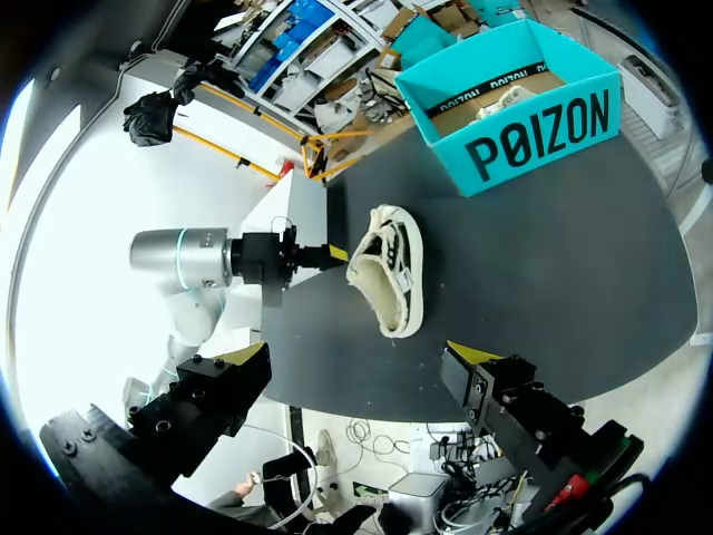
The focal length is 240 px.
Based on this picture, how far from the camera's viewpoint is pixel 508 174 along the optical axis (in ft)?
1.083

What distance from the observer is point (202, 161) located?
5.273ft

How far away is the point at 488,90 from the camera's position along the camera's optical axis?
0.386 meters

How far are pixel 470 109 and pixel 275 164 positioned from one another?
2158 millimetres

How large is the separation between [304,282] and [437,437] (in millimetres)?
895

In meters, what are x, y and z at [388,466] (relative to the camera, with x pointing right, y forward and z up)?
(0.181, 1.021, -1.208)

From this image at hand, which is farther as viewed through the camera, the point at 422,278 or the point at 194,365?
the point at 422,278

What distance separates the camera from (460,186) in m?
0.373

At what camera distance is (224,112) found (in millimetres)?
1535

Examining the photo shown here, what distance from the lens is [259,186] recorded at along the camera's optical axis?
6.676ft

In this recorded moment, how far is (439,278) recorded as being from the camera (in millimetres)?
401

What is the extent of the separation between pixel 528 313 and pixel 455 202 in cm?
24.6

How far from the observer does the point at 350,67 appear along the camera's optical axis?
1837 mm

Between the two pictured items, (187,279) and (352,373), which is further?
(352,373)

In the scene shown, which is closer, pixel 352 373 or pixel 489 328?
pixel 489 328

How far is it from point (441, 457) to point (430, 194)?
3.539 ft

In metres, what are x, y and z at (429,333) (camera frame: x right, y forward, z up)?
(0.124, 0.385, -0.119)

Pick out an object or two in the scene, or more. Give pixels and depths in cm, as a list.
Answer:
- shoebox (535,124): 22.4 cm
